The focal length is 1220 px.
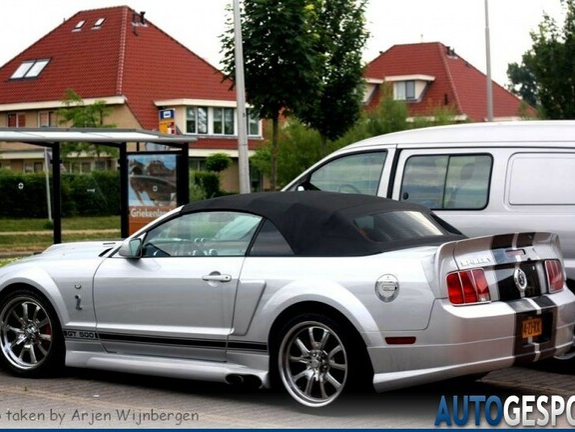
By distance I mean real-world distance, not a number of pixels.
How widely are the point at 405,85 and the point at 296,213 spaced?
68.2 meters

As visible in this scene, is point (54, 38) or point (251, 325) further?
point (54, 38)

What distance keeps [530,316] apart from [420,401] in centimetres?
102

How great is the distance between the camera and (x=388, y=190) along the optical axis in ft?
37.2

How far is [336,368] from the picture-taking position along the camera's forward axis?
26.9 ft

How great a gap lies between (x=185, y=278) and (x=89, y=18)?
58946 millimetres

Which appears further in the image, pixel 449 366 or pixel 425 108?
pixel 425 108

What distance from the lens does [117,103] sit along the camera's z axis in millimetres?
61022

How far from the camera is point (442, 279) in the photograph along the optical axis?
7.94 m

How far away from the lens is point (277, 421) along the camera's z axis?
798cm

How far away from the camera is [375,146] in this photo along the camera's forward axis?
37.7 ft

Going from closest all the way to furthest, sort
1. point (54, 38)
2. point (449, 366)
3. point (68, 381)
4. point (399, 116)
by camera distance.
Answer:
point (449, 366), point (68, 381), point (399, 116), point (54, 38)

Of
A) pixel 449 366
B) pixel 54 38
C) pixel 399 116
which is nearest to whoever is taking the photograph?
pixel 449 366

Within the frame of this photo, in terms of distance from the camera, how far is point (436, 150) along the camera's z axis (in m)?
11.2

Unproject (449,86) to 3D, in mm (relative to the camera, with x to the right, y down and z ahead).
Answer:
(9860, -7858, 74362)

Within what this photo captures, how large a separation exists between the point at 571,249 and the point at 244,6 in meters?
15.6

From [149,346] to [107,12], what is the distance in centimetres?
5842

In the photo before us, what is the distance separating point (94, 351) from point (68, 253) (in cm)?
96

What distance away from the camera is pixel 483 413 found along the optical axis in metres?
8.33

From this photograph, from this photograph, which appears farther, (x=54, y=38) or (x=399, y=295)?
(x=54, y=38)

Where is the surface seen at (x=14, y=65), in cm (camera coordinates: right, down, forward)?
(-1510, -831, 6755)

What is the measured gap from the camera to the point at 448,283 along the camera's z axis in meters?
7.97

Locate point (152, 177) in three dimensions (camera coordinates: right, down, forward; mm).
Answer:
(-2214, -629, 20005)
